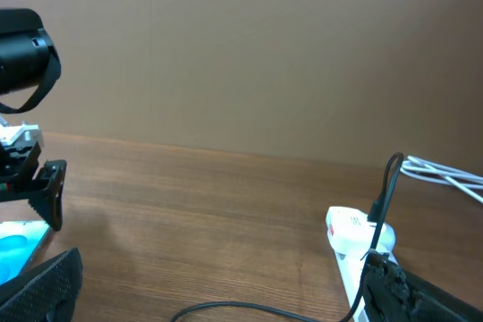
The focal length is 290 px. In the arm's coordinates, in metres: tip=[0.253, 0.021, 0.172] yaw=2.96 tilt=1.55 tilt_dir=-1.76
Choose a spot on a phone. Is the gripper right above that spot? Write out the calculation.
Phone: at (4, 253)
Going straight down, the gripper lands: below the picture
Error right in the picture ≈ -0.233 m
Error up in the picture ≈ 0.175 m
Picture right, in the arm's axes = (cos(yaw), sin(yaw)) = (cos(2.96), sin(2.96)) = (-0.984, 0.181)
Picture up, in the arm's axes = (-sin(yaw), cos(yaw)) = (-0.181, -0.984)
Move = error right × picture right + error up × picture up = -0.233 × (-0.984, 0.181) + 0.175 × (-0.181, -0.984) = (0.198, -0.214) m
Goal = tip + move = (0.253, 0.021) + (0.198, -0.214) = (0.451, -0.193) m
Distance to move = √(0.198² + (-0.214)²) = 0.292 m
Lined up (within 0.02 m)? 0.292 ≥ 0.02, so no
